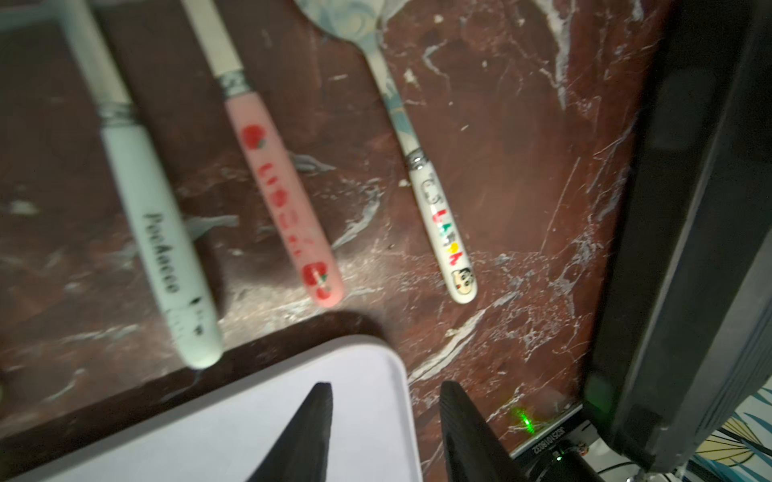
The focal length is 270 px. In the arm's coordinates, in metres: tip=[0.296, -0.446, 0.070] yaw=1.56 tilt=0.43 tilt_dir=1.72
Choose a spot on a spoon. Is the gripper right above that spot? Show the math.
Spoon: at (347, 19)
Spot straight below the gripper: (345, 310)
Gap right in the picture ≈ 0.006 m
Gap up in the picture ≈ 0.113 m
Picture right, in the arm's axes = (cos(yaw), sin(yaw)) = (cos(1.56), sin(1.56)) = (0.011, 1.000)
Picture up, in the arm's axes = (-sin(yaw), cos(yaw)) = (-1.000, 0.011)
Move = gap right × picture right + gap up × picture up = 0.006 × (0.011, 1.000) + 0.113 × (-1.000, 0.011) = (-0.113, 0.007) m
New position = tip + move = (0.296, -0.446) + (-0.113, 0.007) = (0.183, -0.439) m
Length of the move = √((-0.113)² + 0.007²) = 0.113 m
Lined up (within 0.02 m)? 0.113 ≥ 0.02, so no
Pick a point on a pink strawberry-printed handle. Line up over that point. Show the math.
Pink strawberry-printed handle: at (285, 196)
Spot straight below the gripper: (345, 310)
Gap right in the picture ≈ -0.022 m
Gap up in the picture ≈ 0.060 m
Picture right, in the arm's axes = (cos(yaw), sin(yaw)) = (cos(1.56), sin(1.56)) = (0.011, 1.000)
Picture up, in the arm's axes = (-sin(yaw), cos(yaw)) = (-1.000, 0.011)
Move = gap right × picture right + gap up × picture up = -0.022 × (0.011, 1.000) + 0.060 × (-1.000, 0.011) = (-0.060, -0.021) m
New position = tip + move = (0.296, -0.446) + (-0.060, -0.021) = (0.236, -0.467) m
Length of the move = √((-0.060)² + (-0.021)²) = 0.064 m
Lined up before the move (within 0.02 m)? 0.064 ≥ 0.02, so no
